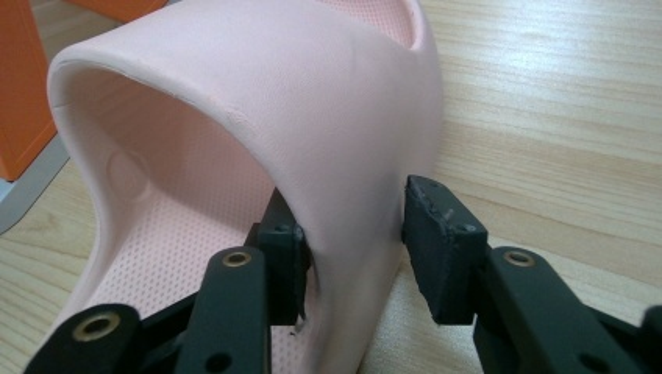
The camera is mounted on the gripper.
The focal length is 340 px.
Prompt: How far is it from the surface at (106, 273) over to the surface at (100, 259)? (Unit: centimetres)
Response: 0.5 centimetres.

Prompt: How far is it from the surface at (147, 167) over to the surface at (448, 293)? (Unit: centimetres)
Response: 9.9 centimetres.

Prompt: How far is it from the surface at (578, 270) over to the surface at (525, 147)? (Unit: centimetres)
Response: 5.1 centimetres.

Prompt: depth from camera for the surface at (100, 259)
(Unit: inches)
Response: 4.5 inches.

